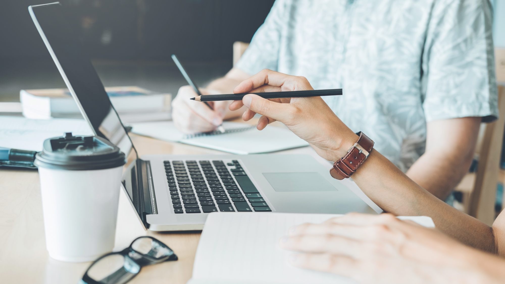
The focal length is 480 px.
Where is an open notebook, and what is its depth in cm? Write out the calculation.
Location: (258, 250)
Edge pixels: (196, 256), (432, 226)
Span in pixels = √((432 − 196)² + (256 − 226)²) = 238 px
Actual span ≈ 19.6 cm
Depth = focal length × actual span / span in pixels = 480 × 19.6 / 238 = 39.5 cm
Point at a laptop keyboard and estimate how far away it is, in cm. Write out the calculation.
Location: (211, 187)
Edge pixels: (166, 179), (267, 204)
Span in pixels = √((267 − 166)² + (204 − 179)²) = 104 px
Actual span ≈ 11.8 cm
Depth = focal length × actual span / span in pixels = 480 × 11.8 / 104 = 54.5 cm
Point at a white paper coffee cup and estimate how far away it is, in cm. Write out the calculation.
Location: (79, 196)
Edge pixels: (79, 261), (80, 137)
Span in pixels = √((80 − 79)² + (261 − 137)²) = 124 px
Actual span ≈ 10.2 cm
Depth = focal length × actual span / span in pixels = 480 × 10.2 / 124 = 39.5 cm
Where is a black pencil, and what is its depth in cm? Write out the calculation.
Location: (269, 95)
Edge pixels: (191, 98), (341, 92)
Span in pixels = √((341 − 191)² + (98 − 92)²) = 150 px
Actual span ≈ 16.2 cm
Depth = focal length × actual span / span in pixels = 480 × 16.2 / 150 = 51.8 cm
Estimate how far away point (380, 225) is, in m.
0.39
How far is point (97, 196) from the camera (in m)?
0.39
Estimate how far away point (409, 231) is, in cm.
38.8
